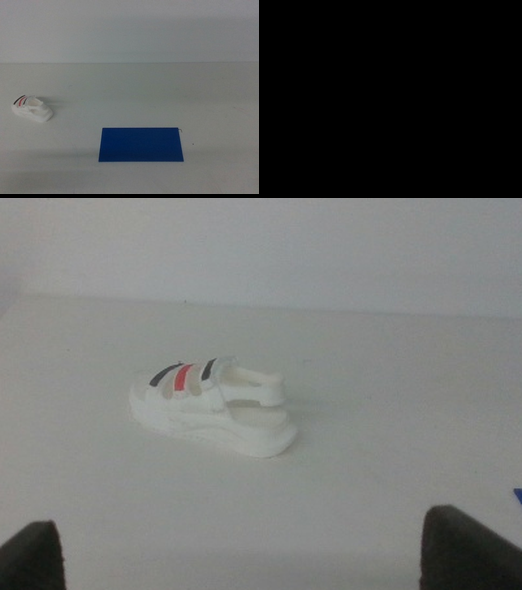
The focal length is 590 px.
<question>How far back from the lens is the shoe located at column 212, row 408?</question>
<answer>39.6 cm</answer>
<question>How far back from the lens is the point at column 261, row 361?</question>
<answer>53.1 cm</answer>
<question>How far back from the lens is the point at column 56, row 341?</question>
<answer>54.0 cm</answer>
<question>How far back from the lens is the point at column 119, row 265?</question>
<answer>61.5 cm</answer>
